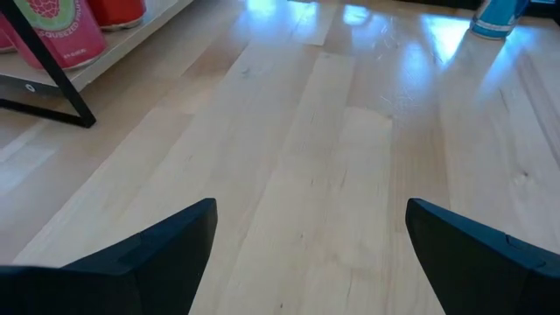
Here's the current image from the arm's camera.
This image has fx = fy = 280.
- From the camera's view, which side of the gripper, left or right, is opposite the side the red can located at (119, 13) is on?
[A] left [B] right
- B
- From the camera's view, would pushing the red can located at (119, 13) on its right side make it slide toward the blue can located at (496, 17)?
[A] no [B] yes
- A
